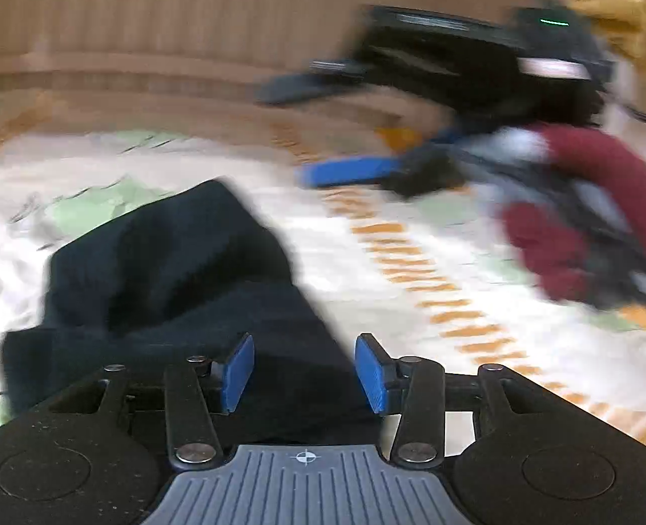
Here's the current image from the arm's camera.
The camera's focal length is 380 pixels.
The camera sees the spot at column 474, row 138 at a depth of 6.1 in.
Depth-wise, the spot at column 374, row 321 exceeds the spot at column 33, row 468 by 12.8 in.
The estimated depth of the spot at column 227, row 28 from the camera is 41.7 in.
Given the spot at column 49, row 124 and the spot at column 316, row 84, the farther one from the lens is the spot at column 49, row 124.
